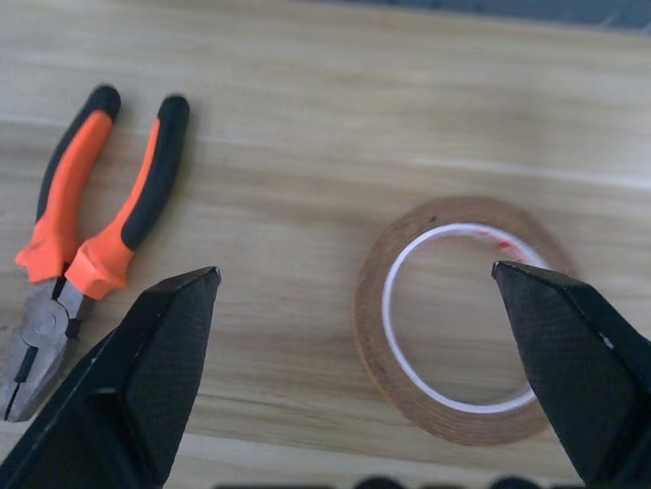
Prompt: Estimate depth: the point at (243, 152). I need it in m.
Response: 0.202

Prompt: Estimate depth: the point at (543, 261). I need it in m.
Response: 0.183

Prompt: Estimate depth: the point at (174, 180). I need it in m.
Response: 0.188

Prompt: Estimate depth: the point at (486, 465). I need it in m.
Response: 0.163

